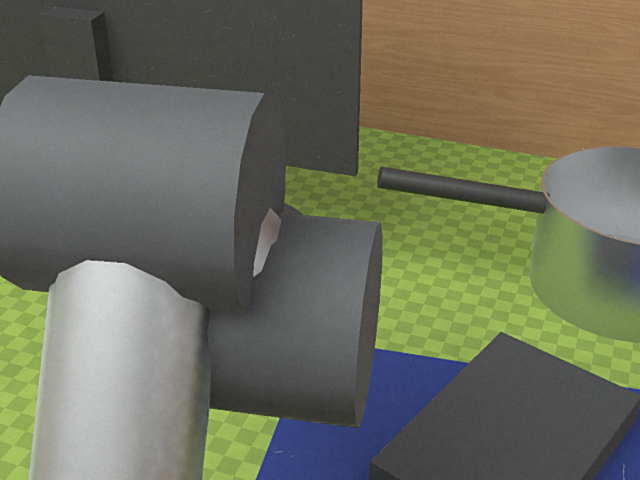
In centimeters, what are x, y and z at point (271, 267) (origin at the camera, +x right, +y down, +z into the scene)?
(-2.2, 1.3, 40.6)

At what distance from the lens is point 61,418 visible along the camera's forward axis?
0.382m

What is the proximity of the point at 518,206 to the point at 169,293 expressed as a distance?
0.559m

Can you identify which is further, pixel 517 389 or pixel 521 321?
pixel 521 321

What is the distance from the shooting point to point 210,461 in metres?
0.736

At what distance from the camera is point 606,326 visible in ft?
2.830

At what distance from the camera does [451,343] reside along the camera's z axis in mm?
862

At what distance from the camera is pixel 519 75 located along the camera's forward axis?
1.138 m

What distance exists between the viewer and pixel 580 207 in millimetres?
995

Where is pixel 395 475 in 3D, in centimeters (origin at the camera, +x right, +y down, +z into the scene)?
(5.9, 18.3, 68.3)

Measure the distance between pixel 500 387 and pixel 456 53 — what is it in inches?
21.21

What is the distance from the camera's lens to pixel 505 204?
0.872 meters

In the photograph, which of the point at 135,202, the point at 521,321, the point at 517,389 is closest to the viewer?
the point at 135,202

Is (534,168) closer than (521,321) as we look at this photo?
No

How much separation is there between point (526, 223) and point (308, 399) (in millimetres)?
689

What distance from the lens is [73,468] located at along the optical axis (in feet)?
1.240

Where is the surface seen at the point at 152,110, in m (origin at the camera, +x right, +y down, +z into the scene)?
(-0.072, -0.056, 0.377)

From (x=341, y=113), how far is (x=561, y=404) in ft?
1.068

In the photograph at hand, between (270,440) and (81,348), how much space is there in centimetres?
40.1

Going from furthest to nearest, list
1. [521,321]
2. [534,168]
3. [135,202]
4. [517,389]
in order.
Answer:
[534,168]
[521,321]
[517,389]
[135,202]

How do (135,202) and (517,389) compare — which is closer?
(135,202)

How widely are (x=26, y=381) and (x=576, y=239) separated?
1.755ft

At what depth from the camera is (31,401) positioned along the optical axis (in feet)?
2.610
